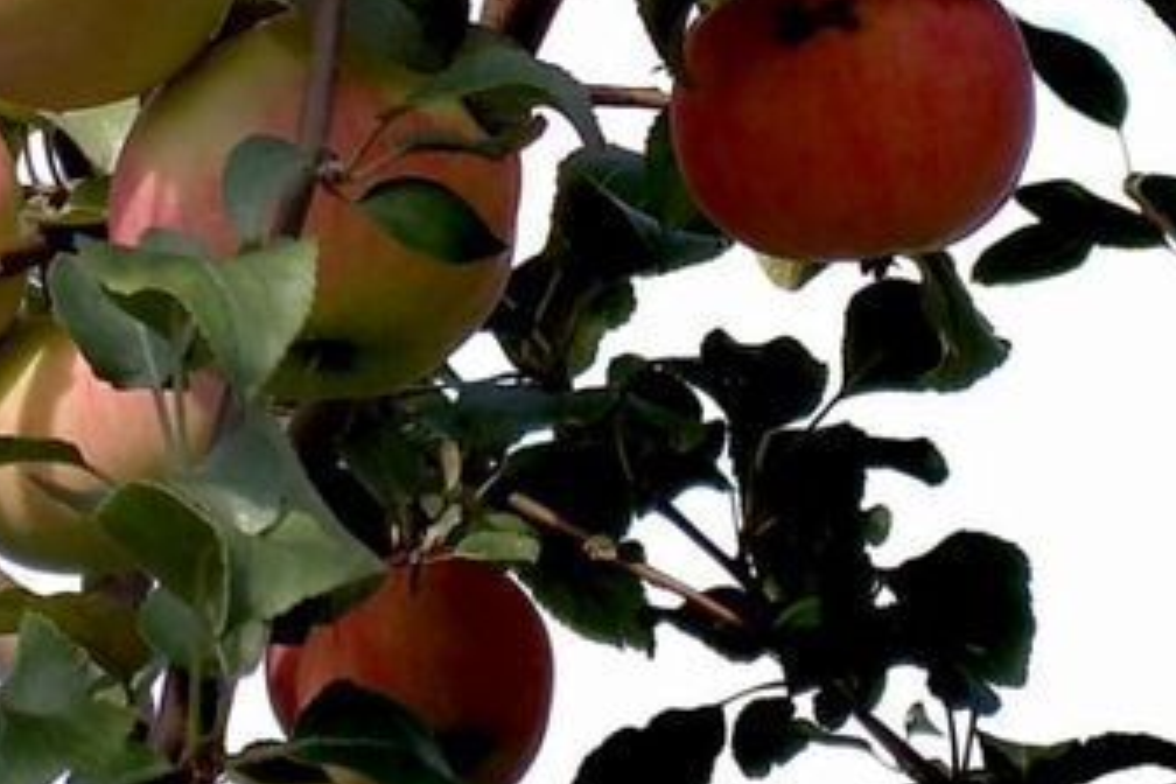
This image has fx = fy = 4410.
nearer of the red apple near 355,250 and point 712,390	red apple near 355,250
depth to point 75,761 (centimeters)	66
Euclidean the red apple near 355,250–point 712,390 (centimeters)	18
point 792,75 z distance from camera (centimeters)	85
